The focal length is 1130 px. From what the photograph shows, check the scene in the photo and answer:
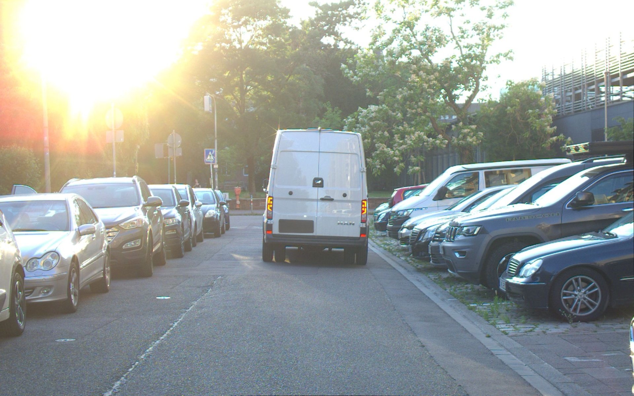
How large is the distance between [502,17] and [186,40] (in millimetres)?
26969

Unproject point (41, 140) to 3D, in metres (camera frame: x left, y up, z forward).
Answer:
(9.35, 1.82, 38.64)

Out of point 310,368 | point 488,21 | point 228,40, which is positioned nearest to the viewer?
point 310,368

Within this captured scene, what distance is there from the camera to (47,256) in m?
12.9

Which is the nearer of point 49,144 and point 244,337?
point 244,337

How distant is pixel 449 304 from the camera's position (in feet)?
49.9

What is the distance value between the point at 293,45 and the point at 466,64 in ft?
75.2

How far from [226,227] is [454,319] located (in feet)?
67.0

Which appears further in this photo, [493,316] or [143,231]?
[143,231]

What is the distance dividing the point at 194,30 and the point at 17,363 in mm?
68799

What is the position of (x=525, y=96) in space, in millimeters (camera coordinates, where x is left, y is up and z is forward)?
(-11311, 5217, 60894)

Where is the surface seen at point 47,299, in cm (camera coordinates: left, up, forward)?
(302, -119, 1277)

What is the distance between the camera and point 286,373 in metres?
9.08

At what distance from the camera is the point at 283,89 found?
7842 centimetres

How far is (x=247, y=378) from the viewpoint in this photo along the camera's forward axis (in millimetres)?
8766

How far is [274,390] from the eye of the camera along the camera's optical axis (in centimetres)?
821

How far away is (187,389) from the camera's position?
8254 millimetres

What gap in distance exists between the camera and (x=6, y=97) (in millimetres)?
31835

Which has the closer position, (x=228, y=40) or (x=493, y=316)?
(x=493, y=316)

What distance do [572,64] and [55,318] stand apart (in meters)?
67.9

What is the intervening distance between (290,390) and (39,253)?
5.60 metres

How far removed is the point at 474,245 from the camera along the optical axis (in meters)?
15.1

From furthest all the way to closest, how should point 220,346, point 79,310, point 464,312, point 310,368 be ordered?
point 464,312
point 79,310
point 220,346
point 310,368
